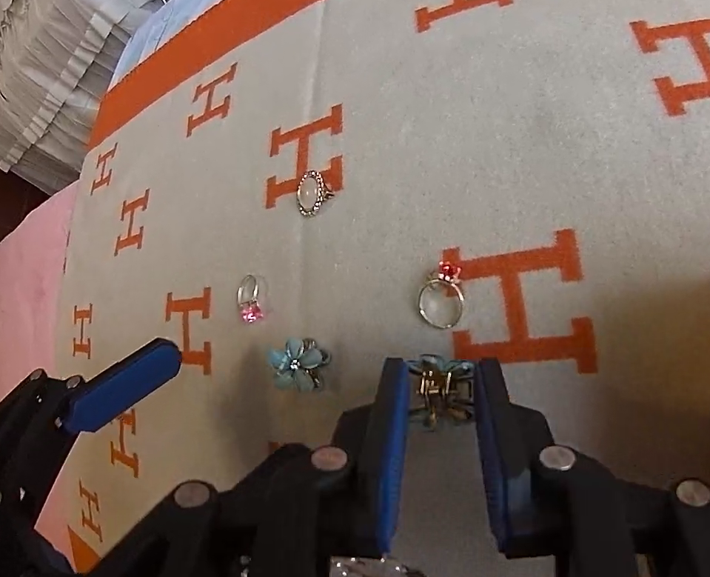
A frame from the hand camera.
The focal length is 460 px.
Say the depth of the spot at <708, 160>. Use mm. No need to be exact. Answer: approx. 102 mm
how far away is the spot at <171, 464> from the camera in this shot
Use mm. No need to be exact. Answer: approx. 227 mm
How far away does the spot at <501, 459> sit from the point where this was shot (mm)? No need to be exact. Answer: approx. 80 mm
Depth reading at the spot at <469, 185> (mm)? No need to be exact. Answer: approx. 150 mm
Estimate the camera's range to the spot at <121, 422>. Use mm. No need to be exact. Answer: approx. 268 mm
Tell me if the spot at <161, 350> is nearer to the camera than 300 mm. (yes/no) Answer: yes
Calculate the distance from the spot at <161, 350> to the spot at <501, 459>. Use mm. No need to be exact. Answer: approx. 145 mm
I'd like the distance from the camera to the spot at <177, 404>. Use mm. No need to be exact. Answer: approx. 229 mm
